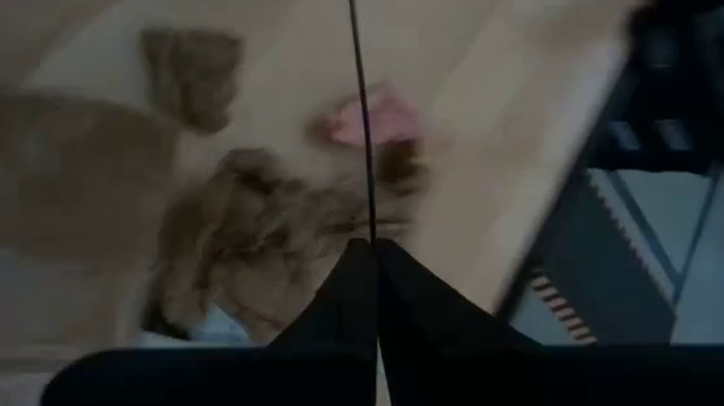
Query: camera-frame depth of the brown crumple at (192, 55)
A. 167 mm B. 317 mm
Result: A. 167 mm
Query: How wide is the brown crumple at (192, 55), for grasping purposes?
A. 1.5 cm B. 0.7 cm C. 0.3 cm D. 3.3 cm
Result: D. 3.3 cm
